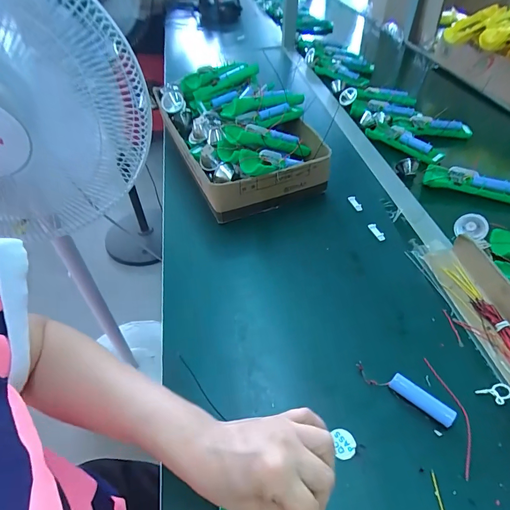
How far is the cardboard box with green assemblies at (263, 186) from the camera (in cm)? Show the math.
Opposite edges: (164, 127), (330, 164)
Physical span ≈ 33.8 cm
Apparent span = √((330 − 164)² + (164 − 127)²) = 170 px
Focal length ≈ 350 px
Distance = focal length × physical span ÷ apparent span = 350 × 33.8 ÷ 170 = 69.6 cm
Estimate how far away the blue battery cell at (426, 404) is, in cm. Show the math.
Opposite edges: (392, 378), (454, 422)
Physical span ≈ 8.0 cm
Apparent span = √((454 − 392)² + (422 − 378)²) = 76 px
Distance = focal length × physical span ÷ apparent span = 350 × 8.0 ÷ 76 = 36.8 cm
